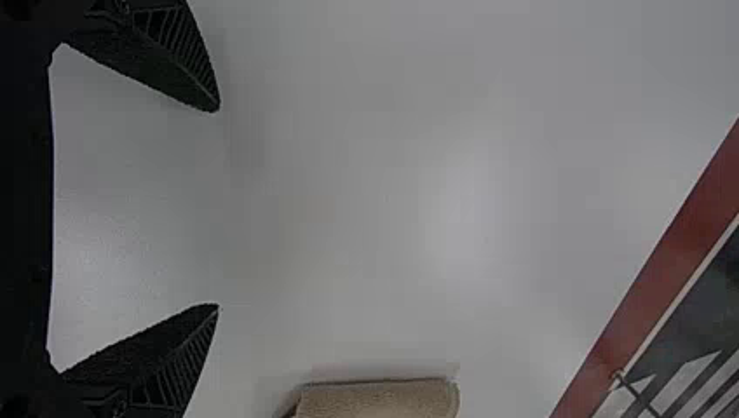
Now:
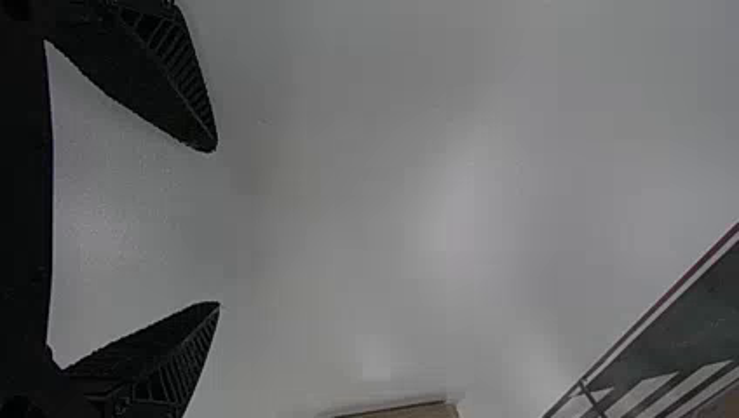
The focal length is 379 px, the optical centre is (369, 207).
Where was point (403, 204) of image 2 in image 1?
[302, 135]
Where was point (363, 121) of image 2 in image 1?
[224, 35]
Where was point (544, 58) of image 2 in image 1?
out of view
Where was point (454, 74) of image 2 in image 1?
out of view
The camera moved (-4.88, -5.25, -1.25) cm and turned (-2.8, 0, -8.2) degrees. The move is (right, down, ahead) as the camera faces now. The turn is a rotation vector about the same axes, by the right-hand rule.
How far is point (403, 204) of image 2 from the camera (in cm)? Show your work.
Match in image 1: (302, 135)
Lens distortion: small
Without the rotation = (302, 135) rotated by (2.8, 0, 8.2) degrees = (314, 107)
Parallax in y = 107 - 204 = -97 px
Pixels from centre = 107 - 207 = -100 px
Depth = (focal length * move down - pixels from centre * move ahead) / parallax = (379 * (-5.25) - (-100) * (-1.25)) / (-97) = (-1989.75 - 125) / (-97) = -2114.75 / (-97) = 21.8 cm
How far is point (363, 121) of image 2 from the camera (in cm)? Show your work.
Match in image 1: (224, 35)
Lens distortion: small
Without the rotation = (224, 35) rotated by (2.8, 0, 8.2) degrees = (248, -7)
Parallax in y = -7 - 121 = -128 px
Pixels from centre = -7 - 207 = -214 px
Depth = (focal length * move down - pixels from centre * move ahead) / parallax = (379 * (-5.25) - (-214) * (-1.25)) / (-128) = (-1989.75 - 267.5) / (-128) = -2257.25 / (-128) = 17.6 cm
